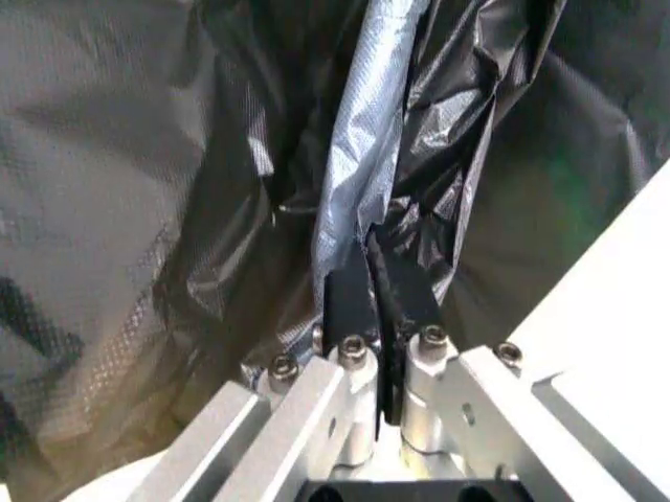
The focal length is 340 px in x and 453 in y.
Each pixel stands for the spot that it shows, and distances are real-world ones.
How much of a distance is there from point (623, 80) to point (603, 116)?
0.59 inches

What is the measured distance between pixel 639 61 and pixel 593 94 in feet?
0.067

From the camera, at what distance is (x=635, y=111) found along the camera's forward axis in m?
0.179

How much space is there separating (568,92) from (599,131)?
0.078 feet

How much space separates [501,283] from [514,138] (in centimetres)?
7.4

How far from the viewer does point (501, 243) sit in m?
0.223

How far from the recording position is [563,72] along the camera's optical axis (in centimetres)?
18.5

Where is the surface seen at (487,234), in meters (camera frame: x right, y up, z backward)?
(0.102, 0.009, -0.224)

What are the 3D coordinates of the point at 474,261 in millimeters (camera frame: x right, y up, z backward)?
(97, -4, -232)

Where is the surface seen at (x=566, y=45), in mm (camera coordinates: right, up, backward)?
(126, 84, -181)

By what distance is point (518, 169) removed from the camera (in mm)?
206

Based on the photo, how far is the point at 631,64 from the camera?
175 millimetres

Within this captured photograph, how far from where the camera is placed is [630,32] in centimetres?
17.2

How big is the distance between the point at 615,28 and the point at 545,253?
0.098 metres

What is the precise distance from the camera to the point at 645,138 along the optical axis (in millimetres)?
181

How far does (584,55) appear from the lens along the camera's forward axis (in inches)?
7.09

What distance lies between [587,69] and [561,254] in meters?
0.082

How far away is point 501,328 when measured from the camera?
241mm
